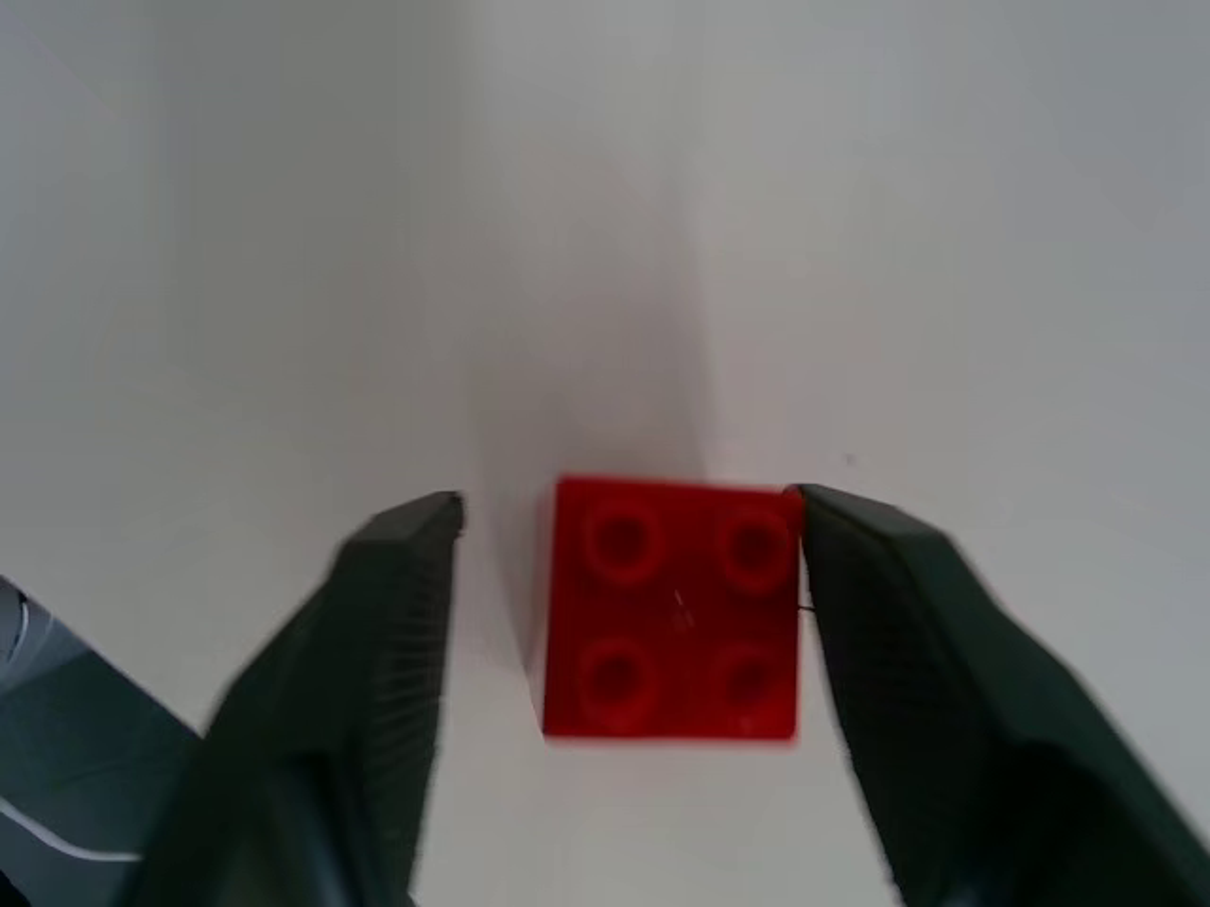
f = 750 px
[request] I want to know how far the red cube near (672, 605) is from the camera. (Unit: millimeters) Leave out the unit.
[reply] 92
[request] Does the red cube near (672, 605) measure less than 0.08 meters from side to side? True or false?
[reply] true
